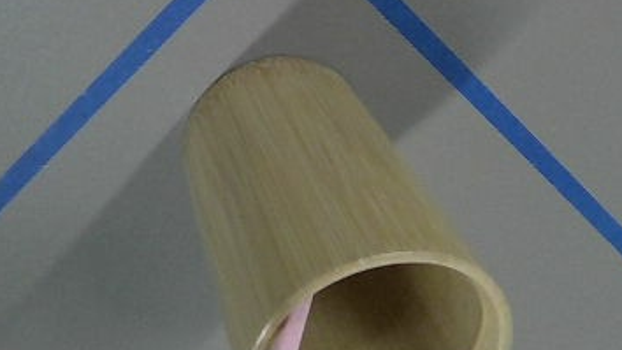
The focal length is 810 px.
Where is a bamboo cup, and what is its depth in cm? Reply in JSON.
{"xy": [310, 208], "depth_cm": 23.8}
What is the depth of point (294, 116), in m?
0.284
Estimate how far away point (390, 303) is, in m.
0.291
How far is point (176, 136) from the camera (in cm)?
33.2
